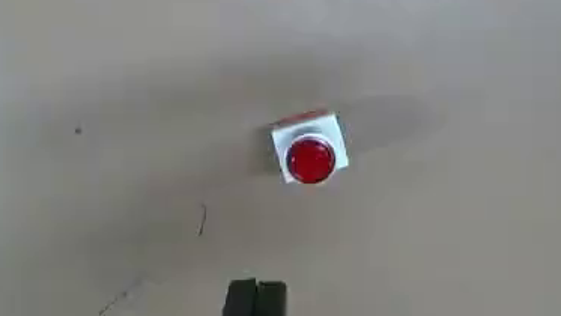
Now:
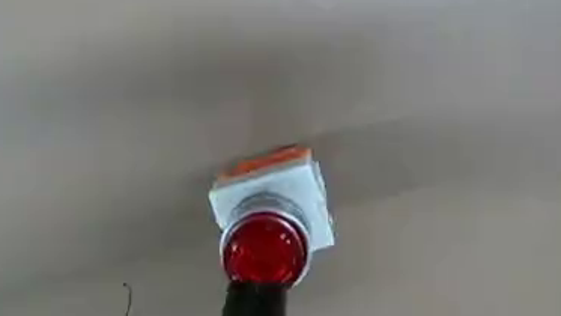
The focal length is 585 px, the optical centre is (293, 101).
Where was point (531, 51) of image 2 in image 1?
[477, 51]
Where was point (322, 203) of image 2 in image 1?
[343, 143]
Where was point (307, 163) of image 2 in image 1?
[333, 116]
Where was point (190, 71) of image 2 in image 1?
[252, 60]
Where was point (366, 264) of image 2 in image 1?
[366, 193]
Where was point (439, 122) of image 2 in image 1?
[416, 97]
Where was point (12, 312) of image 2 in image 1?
[122, 225]
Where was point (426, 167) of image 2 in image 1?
[407, 127]
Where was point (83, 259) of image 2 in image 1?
[174, 188]
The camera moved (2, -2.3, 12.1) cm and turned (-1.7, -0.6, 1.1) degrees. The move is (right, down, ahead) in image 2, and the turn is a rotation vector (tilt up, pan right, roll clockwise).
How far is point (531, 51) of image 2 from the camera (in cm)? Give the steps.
Match in image 1: (477, 51)
Lens distortion: small
With the camera's turn undone = (477, 51) rotated by (1.7, 0.6, -1.1) degrees = (483, 30)
Shift in x = 483 - 531 = -48 px
Pixels from centre = 483 - 293 = 190 px
Depth = (focal length * move right - pixels from centre * move ahead) / shift = (585 * 2 - 190 * 12.1) / (-48) = (1170 - 2299) / (-48) = -1129 / (-48) = 23.5 cm
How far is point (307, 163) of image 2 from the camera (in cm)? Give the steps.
Match in image 1: (333, 116)
Lens distortion: small
With the camera's turn undone = (333, 116) rotated by (1.7, 0.6, -1.1) degrees = (339, 98)
Shift in y = 98 - 163 = -65 px
Pixels from centre = 98 - 101 = -3 px
Depth = (focal length * move down - pixels from centre * move ahead) / shift = (585 * (-2.3) - (-3) * 12.1) / (-65) = (-1345.5 - (-36.3)) / (-65) = -1309.2 / (-65) = 20.1 cm
